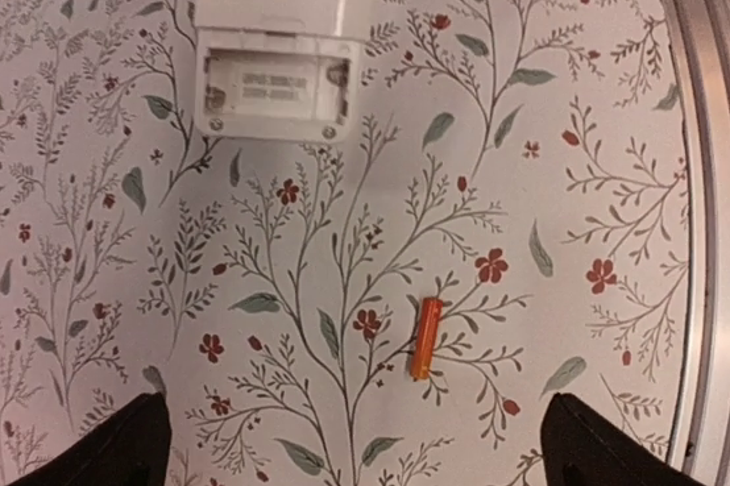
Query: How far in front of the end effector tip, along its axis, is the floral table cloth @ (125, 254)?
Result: Something like 0.171 meters.
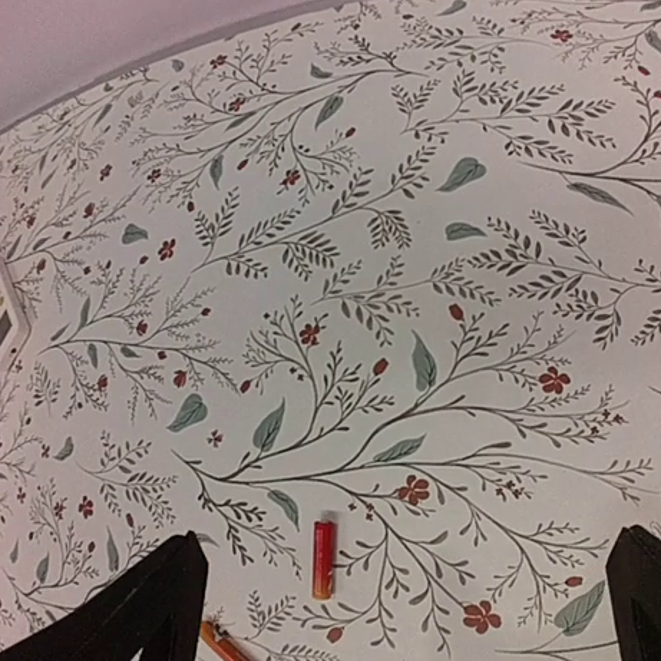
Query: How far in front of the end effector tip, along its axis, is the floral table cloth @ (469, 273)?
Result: Something like 0.189 meters.
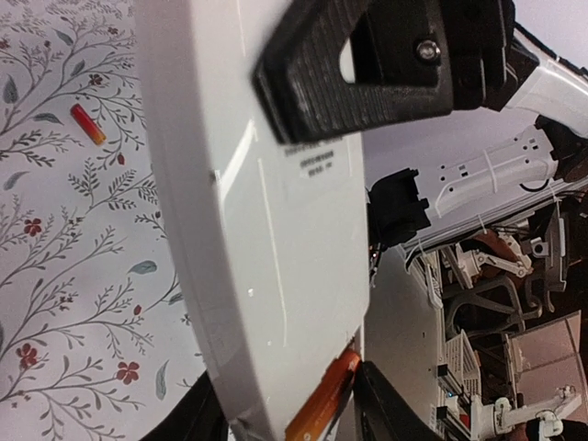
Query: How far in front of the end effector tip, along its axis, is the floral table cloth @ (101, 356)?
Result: Something like 0.055 meters.
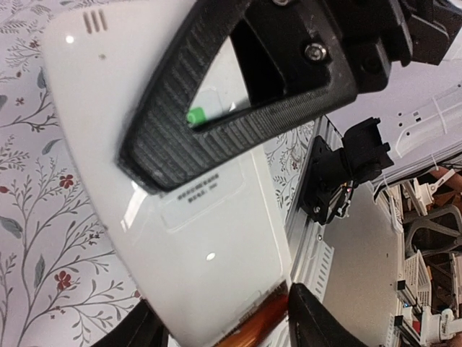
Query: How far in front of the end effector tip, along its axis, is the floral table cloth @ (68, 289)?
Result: Something like 0.039 meters.
